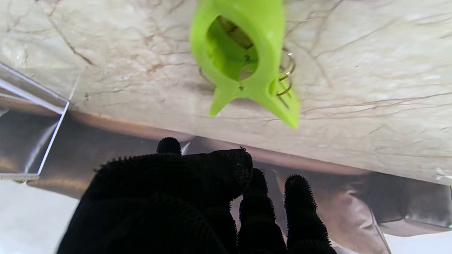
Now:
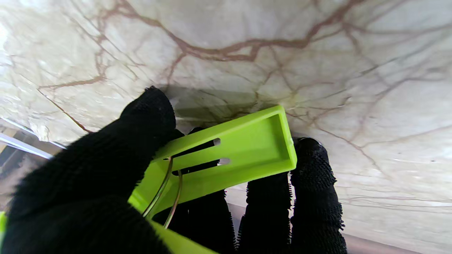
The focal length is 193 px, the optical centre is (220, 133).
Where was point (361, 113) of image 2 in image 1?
[318, 26]
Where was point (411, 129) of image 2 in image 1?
[345, 39]
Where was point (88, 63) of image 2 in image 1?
out of view
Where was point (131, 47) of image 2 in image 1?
out of view
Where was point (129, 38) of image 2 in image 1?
out of view
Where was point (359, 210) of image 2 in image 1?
[310, 124]
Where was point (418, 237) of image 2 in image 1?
[347, 147]
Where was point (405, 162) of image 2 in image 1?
[341, 69]
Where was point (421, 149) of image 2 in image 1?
[350, 56]
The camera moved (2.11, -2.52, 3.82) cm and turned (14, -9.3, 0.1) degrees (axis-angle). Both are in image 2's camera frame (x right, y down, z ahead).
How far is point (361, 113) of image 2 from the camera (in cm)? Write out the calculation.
Same point in image 1: (318, 26)
Lens distortion: small
With the camera's turn undone = (318, 26) rotated by (-14, 9.3, -0.1) degrees = (348, 74)
Parallax in y = 74 - 113 = -39 px
Pixels from centre = 74 - 133 = -59 px
Depth = (focal length * move down - pixels from centre * move ahead) / parallax = (193 * (-2.52) - (-59) * 3.82) / (-39) = (-486.36 - (-225.38)) / (-39) = -260.98 / (-39) = 6.7 cm
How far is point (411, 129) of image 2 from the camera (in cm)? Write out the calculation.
Same point in image 1: (345, 39)
Lens distortion: small
With the camera's turn undone = (345, 39) rotated by (-14, 9.3, -0.1) degrees = (381, 84)
Parallax in y = 84 - 129 = -45 px
Pixels from centre = 84 - 133 = -49 px
Depth = (focal length * move down - pixels from centre * move ahead) / parallax = (193 * (-2.52) - (-49) * 3.82) / (-45) = (-486.36 - (-187.18)) / (-45) = -299.18 / (-45) = 6.6 cm
